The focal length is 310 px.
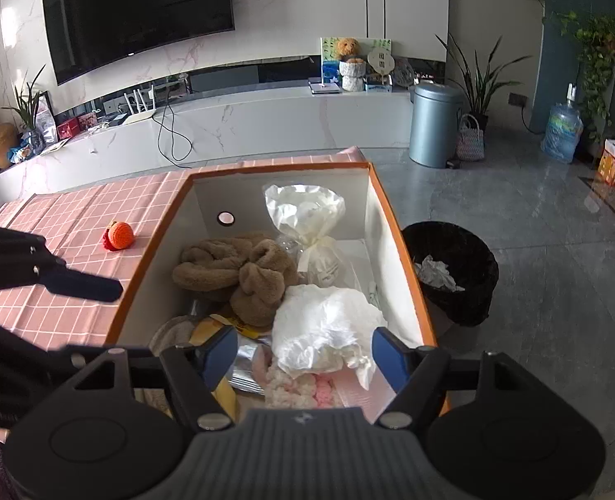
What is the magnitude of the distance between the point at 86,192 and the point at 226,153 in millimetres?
1044

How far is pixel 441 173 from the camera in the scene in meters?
1.376

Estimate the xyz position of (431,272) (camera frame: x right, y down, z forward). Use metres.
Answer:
(0.299, 0.053, 0.703)

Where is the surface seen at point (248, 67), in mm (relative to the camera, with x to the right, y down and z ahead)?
(-331, -1023, 1497)

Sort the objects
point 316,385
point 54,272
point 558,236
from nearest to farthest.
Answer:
1. point 54,272
2. point 316,385
3. point 558,236

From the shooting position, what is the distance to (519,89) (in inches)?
59.63

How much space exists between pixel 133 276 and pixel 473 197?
1.360 m

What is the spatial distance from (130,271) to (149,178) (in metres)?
0.300

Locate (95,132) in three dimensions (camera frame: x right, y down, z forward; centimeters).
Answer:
(-126.5, -71.3, 143.2)

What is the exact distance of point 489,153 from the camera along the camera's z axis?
154.7 centimetres

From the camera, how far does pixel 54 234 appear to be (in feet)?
1.580

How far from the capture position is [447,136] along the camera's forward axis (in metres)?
1.307

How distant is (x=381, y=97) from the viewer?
140.1cm

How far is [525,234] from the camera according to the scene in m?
1.025

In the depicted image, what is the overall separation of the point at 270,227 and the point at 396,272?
186 mm

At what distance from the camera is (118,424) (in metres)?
0.047

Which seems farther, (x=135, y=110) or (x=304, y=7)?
(x=135, y=110)

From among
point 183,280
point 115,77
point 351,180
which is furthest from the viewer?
point 115,77

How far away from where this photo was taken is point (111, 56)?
1.243 meters

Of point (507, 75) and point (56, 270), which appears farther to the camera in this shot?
point (507, 75)

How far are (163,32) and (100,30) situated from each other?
0.425 meters

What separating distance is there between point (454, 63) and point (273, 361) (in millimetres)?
1937

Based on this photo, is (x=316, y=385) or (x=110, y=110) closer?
(x=316, y=385)
